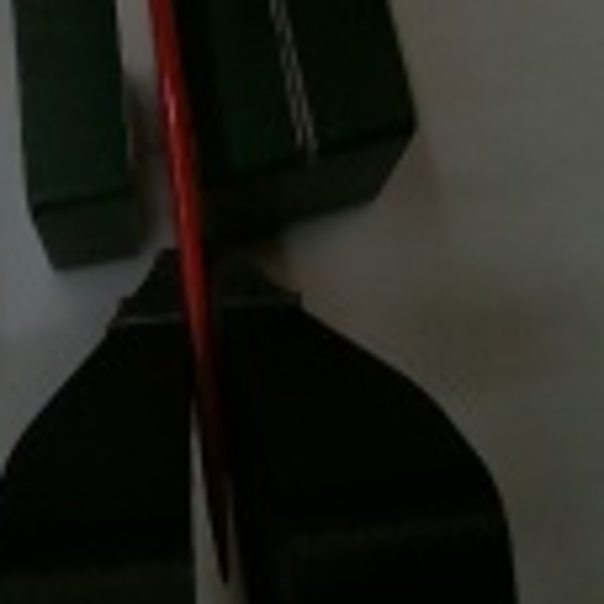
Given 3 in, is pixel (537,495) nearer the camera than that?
No.
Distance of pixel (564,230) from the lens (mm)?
About 188 mm.
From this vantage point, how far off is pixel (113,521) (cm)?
About 7.6 cm.
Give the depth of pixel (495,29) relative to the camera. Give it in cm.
About 19.4 cm.
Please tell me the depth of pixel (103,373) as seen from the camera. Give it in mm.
About 99 mm.
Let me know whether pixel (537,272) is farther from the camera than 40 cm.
No.
